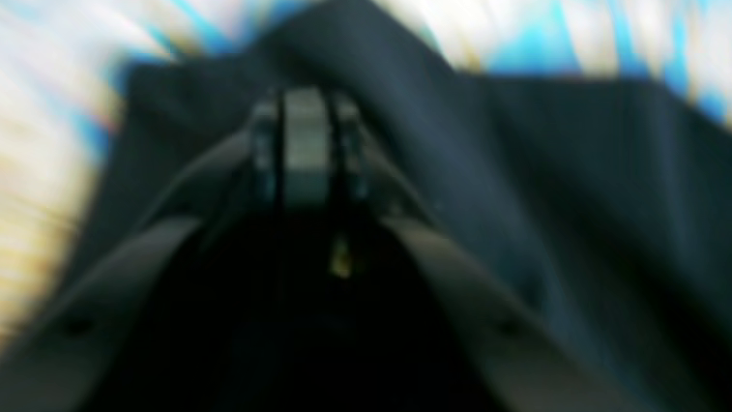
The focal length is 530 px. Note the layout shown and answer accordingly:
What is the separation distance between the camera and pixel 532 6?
0.157m

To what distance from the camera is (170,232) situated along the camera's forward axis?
0.253 feet

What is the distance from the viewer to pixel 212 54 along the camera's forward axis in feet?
0.485

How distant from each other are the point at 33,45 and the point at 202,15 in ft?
0.170

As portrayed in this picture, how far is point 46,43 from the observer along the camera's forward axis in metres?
0.144

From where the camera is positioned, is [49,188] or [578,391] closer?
[578,391]

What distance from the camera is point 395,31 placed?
153 millimetres

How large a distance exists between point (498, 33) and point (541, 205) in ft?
0.172

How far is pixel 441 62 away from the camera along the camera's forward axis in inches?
6.08

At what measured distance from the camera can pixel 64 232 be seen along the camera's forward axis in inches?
5.60

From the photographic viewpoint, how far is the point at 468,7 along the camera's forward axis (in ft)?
0.511

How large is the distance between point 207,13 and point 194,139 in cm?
4.0

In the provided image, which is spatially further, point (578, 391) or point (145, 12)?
point (145, 12)

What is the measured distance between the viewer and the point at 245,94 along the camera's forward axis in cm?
14.5

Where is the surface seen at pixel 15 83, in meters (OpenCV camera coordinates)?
(-0.104, -0.036, 0.143)

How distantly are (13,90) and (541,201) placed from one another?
0.160 m

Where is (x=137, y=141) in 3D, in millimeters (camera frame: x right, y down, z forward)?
(-66, -18, 144)

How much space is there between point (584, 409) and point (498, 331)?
0.012 m

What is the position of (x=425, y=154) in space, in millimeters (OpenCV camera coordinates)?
(17, -15, 153)

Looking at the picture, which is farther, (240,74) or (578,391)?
(240,74)

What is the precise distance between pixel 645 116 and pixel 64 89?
171 mm
